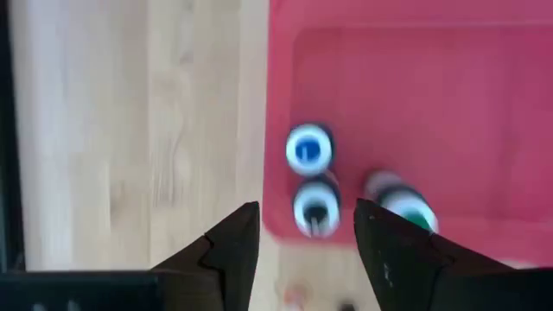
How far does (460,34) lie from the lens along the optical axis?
225 mm

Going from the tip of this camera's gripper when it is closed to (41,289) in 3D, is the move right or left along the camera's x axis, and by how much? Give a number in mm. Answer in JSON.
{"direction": "left", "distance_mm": 40}

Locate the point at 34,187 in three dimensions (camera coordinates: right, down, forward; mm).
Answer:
(-275, 33, 312)

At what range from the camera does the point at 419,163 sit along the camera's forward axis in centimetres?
24.4

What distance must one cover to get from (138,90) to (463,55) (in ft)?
0.97

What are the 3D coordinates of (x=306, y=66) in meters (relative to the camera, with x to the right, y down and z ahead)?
(0.024, -0.081, 0.248)

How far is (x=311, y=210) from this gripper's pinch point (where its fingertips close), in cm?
8.5

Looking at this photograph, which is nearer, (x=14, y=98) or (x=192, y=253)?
(x=192, y=253)

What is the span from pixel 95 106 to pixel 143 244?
0.15 m

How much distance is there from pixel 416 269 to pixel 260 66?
224 millimetres

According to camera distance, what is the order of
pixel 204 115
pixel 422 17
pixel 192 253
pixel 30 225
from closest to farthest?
1. pixel 192 253
2. pixel 422 17
3. pixel 204 115
4. pixel 30 225

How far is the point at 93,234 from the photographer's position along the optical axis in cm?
31.0

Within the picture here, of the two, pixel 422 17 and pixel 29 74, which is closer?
pixel 422 17

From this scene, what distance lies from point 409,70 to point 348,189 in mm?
115

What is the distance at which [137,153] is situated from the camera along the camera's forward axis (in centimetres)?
28.7

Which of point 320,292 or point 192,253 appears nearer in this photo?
point 192,253

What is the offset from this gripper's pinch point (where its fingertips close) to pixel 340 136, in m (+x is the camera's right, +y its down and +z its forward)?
(0.045, -0.038, 0.142)

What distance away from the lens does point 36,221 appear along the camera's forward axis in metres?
0.32

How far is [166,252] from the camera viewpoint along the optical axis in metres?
0.30

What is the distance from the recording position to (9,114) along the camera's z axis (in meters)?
0.30

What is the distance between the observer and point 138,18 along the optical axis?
26.6 cm

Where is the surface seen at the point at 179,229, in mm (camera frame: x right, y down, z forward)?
(-104, 74, 292)

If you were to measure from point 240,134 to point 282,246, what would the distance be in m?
0.12

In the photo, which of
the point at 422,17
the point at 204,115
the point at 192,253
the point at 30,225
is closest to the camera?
the point at 192,253

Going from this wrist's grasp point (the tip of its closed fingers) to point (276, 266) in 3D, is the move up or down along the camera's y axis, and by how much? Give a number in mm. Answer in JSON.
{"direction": "down", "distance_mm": 90}

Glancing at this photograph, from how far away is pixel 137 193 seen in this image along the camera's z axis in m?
0.29

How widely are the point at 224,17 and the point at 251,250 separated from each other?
23.2 centimetres
